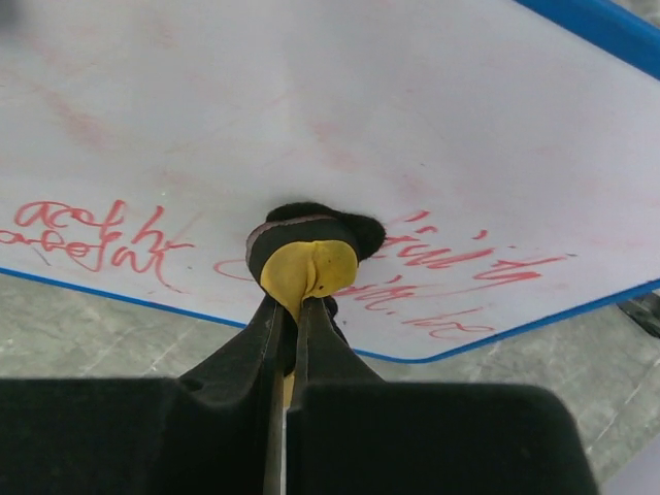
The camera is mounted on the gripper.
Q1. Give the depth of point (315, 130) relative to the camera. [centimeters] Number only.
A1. 11.4

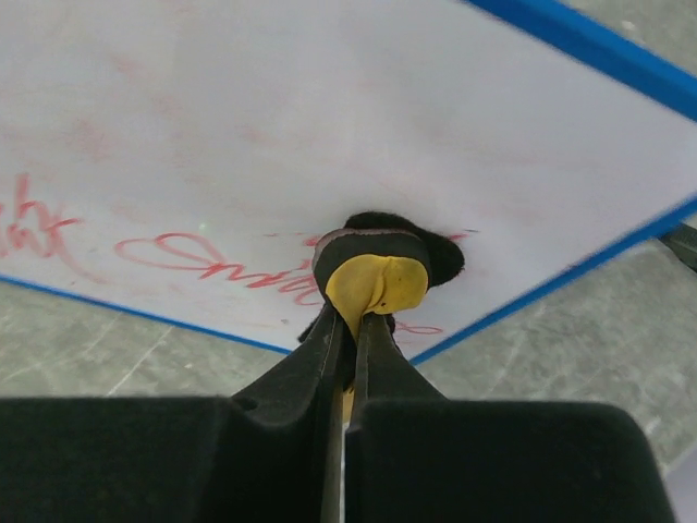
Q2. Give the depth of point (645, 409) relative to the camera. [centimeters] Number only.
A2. 31.1

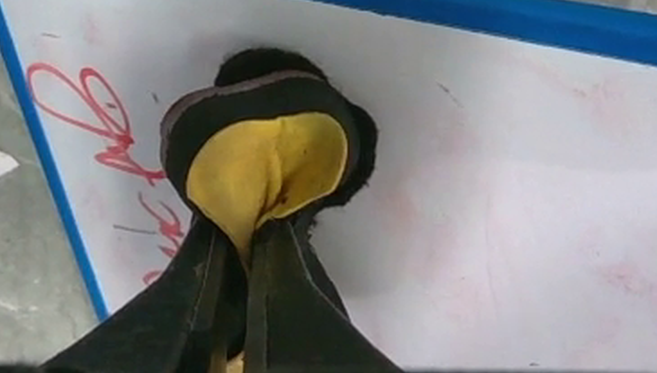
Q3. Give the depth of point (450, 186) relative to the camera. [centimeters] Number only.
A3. 14.5

